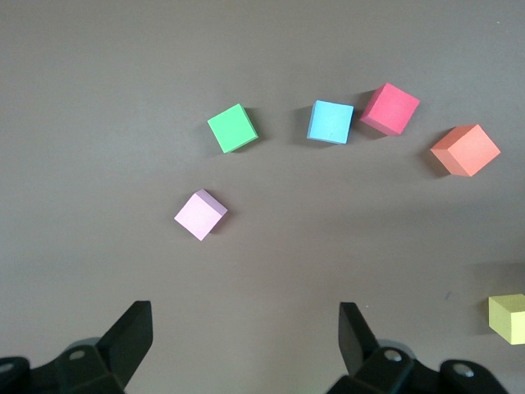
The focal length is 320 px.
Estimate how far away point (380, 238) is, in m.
0.60
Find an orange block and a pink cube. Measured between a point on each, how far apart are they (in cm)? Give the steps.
Orange block: pixel (467, 149), depth ≈ 50.8 cm
Pink cube: pixel (201, 213), depth ≈ 54.8 cm
Difference across the image ≈ 44.7 cm
Depth difference = 54.8 - 50.8 = 4.0 cm
Total distance = √(difference across the image² + depth difference²) = √(44.7² + 4.0²) = 44.9 cm
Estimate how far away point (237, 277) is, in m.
0.62
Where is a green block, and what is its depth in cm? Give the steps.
Location: (231, 128)
Edge pixels: (224, 111), (242, 146)
Size in pixels = √((242 - 224)² + (146 - 111)²) = 39 px
Physical size ≈ 6.4 cm
Depth = focal length × physical size / size in pixels = 320 × 6.4 / 39 = 52.5 cm
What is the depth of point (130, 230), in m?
0.62
